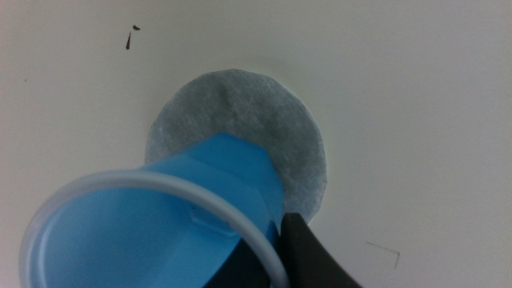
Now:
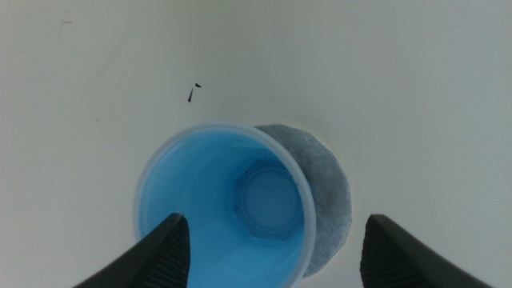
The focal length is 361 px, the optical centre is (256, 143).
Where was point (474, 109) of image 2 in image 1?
[471, 34]
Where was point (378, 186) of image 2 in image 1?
[356, 137]
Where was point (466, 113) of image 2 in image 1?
[461, 40]
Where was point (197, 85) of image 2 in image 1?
[135, 27]
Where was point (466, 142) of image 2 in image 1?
[462, 76]
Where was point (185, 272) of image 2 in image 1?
on the gripper
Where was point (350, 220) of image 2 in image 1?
[325, 179]
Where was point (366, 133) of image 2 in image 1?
[340, 74]
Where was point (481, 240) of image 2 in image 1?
[480, 195]
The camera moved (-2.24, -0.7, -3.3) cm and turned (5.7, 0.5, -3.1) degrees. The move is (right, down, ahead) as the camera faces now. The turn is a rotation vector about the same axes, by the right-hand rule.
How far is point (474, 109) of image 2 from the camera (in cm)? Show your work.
Same point in image 1: (471, 34)
Lens distortion: small
Corrected for the turn = (471, 34) rotated by (-5.7, -0.5, 3.1) degrees = (466, 84)
Shift in y = 84 − 109 = -25 px
Pixels from centre = 84 − 143 = -59 px
Depth = (focal length × move down − pixels from centre × move ahead) ÷ shift = (361 × (-0.7) − (-59) × (-3.3)) ÷ (-25) = (-252.7 − 194.7) ÷ (-25) = -447.4 ÷ (-25) = 17.9 cm
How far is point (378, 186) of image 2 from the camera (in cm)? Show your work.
Same point in image 1: (356, 137)
Lens distortion: small
Corrected for the turn = (356, 137) rotated by (-5.7, -0.5, 3.1) degrees = (352, 178)
Shift in x = 352 − 378 = -26 px
Pixels from centre = 352 − 256 = 96 px
Depth = (focal length × move right − pixels from centre × move ahead) ÷ shift = (361 × (-2.24) − 96 × (-3.3)) ÷ (-26) = (-808.64 − (-316.8)) ÷ (-26) = -491.84 ÷ (-26) = 18.9 cm
